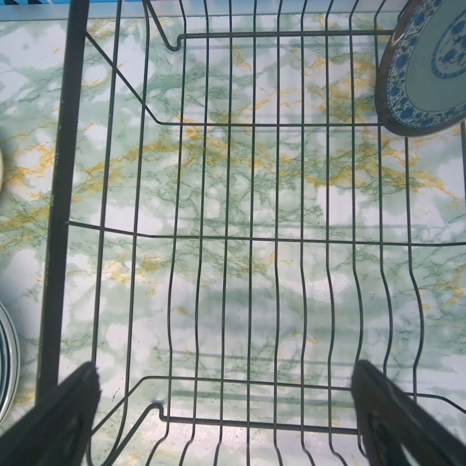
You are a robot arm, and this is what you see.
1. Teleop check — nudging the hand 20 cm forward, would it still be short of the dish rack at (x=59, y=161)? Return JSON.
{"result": false}
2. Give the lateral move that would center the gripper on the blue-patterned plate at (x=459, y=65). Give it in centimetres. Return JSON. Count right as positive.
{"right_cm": 20.1}
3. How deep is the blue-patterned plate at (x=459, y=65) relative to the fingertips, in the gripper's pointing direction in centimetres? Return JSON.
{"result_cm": 19.3}
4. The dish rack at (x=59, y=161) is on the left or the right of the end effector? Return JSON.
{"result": "left"}
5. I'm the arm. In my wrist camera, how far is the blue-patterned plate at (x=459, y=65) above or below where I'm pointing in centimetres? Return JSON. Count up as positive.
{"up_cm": 10.5}
